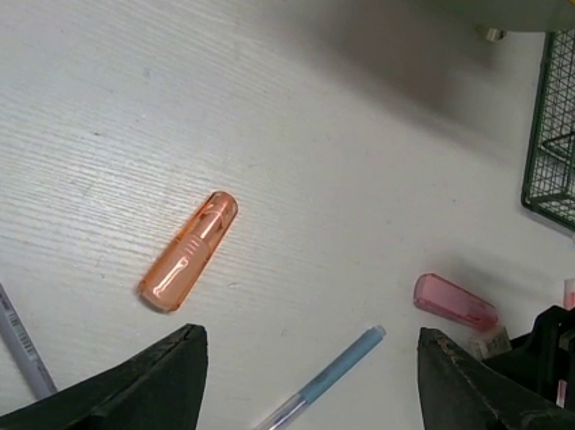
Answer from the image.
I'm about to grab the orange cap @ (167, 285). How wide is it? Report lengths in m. Around 0.026 meters.
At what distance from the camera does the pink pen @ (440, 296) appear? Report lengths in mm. Around 424 millimeters.
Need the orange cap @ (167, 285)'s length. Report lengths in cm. Around 8.5 centimeters.
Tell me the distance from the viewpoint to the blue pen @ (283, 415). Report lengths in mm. Around 362 millimeters.
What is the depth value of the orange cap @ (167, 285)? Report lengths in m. Around 0.322 meters.
